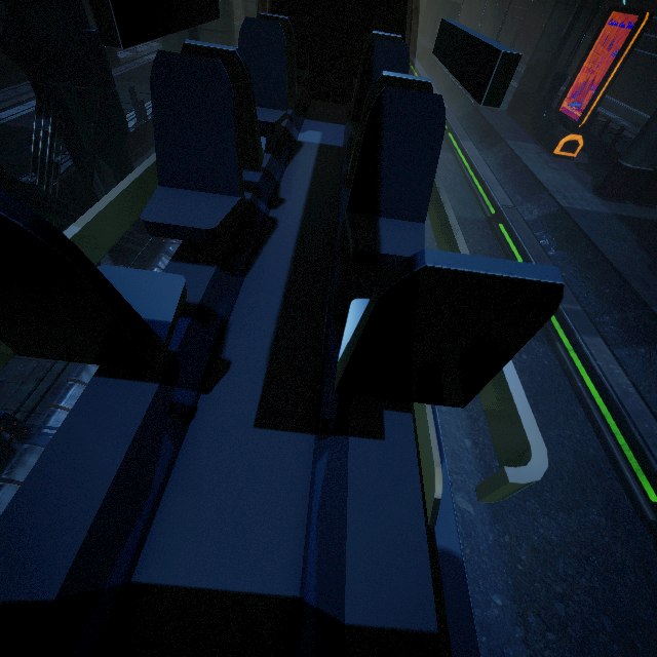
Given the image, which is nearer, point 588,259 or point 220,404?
point 220,404

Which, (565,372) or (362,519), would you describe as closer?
(362,519)

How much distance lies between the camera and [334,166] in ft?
12.5

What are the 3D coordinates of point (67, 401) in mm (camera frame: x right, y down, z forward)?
(-3164, 889, 3979)

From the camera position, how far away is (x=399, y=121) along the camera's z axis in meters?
1.85

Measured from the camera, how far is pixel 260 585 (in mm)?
1196

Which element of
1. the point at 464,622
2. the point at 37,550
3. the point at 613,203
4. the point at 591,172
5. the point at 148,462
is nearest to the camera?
the point at 37,550

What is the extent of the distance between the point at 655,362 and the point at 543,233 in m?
5.72

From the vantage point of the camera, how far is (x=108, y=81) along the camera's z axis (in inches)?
184

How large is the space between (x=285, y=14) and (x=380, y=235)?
15.2 feet

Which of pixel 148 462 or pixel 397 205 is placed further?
pixel 397 205

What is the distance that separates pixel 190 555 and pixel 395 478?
84cm

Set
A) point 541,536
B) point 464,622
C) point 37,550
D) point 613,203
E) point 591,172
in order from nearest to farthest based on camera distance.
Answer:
point 37,550
point 464,622
point 541,536
point 613,203
point 591,172

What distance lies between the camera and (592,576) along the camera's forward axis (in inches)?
195

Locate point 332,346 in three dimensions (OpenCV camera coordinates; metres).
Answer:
(0.02, 0.11, 1.92)

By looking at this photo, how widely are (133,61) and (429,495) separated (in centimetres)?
2498

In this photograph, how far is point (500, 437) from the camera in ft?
4.54

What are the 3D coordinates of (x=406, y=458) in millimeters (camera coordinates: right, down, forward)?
(333, 557, 1410)

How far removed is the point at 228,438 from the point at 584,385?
8.35 m

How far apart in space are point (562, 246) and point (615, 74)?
27.3 ft

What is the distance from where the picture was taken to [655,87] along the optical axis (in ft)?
79.9

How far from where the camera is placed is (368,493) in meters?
1.30

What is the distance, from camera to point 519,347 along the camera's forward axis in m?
0.95
